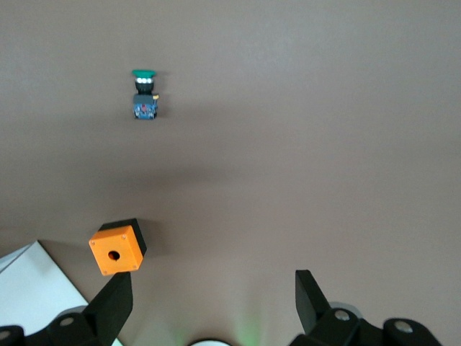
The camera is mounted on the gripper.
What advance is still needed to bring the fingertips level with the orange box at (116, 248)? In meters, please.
0.334 m
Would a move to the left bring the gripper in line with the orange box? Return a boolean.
True
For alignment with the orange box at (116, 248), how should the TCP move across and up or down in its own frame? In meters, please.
Left by 0.198 m, then down by 0.115 m
